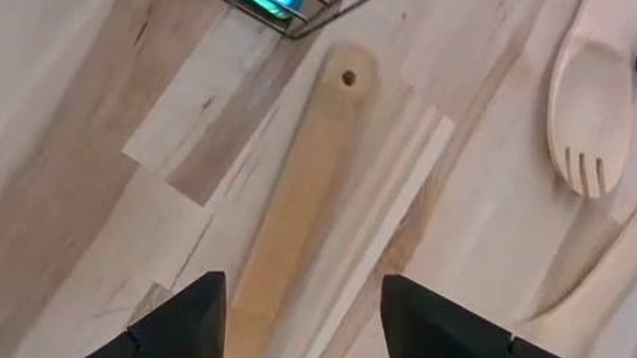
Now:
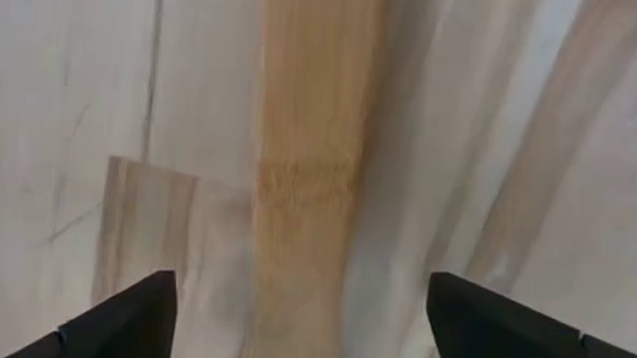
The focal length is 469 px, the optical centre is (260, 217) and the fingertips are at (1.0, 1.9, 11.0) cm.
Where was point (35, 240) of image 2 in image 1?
[87, 314]
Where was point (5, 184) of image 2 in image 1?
[87, 277]
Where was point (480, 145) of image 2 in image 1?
[322, 323]
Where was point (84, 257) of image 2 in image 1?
[113, 329]
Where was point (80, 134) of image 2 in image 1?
[142, 267]
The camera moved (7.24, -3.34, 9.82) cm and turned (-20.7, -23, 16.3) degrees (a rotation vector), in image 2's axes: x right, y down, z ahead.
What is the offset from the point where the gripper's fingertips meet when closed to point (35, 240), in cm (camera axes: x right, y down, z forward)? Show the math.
Match in image 1: (87, 314)
Lens distortion: small
Without the rotation = (87, 314) rotated by (20.7, 23, -16.3) degrees = (291, 157)
Shift in x = 291 - 35 = 256 px
Pixels from centre = 291 - 260 = 31 px
Depth = (focal length * move right - pixels from centre * move ahead) / shift = (469 * 7.24 - 31 * 9.82) / 256 = (3395.56 - 304.42) / 256 = 3091.14 / 256 = 12.1 cm
Right of the camera = (x - centre x) * depth / focal length = (35 - 260) * 12.1 / 469 = -5.8 cm
Down from the camera = (y - centre y) * depth / focal length = (240 - 217) * 12.1 / 469 = 0.6 cm
Offset = (right, down, depth) - fingertips = (-5.8, 0.6, 12.1) - (1.0, 1.9, 11.0) = (-6.8, -1.3, 1.1) cm
If I closed now, would that point be between the fingertips? no
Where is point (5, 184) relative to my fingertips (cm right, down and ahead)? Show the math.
Match in image 1: (87, 277)
Lens distortion: small
Without the rotation = (87, 277) rotated by (20.7, 23, -16.3) degrees = (280, 125)
Shift in x = 280 - 5 = 275 px
Pixels from centre = 280 - 260 = 20 px
Depth = (focal length * move right - pixels from centre * move ahead) / shift = (469 * 7.24 - 20 * 9.82) / 275 = (3395.56 - 196.4) / 275 = 3199.16 / 275 = 11.6 cm
Right of the camera = (x - centre x) * depth / focal length = (5 - 260) * 11.6 / 469 = -6.3 cm
Down from the camera = (y - centre y) * depth / focal length = (184 - 217) * 11.6 / 469 = -0.8 cm
Offset = (right, down, depth) - fingertips = (-6.3, -0.8, 11.6) - (1.0, 1.9, 11.0) = (-7.3, -2.7, 0.6) cm
If I closed now, would that point be between the fingertips? no
